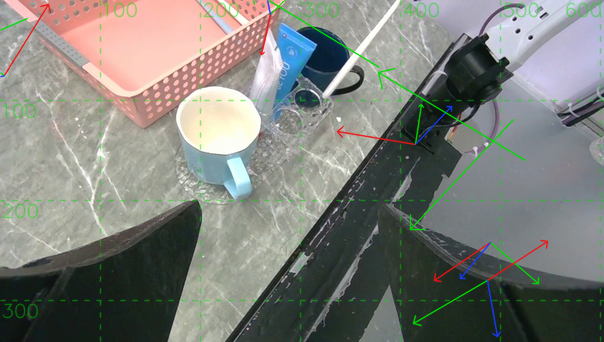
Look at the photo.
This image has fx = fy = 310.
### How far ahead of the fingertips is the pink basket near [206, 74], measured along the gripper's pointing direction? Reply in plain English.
30.0 centimetres in the pointing direction.

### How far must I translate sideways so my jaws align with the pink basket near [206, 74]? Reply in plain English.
13.1 centimetres left, roughly.

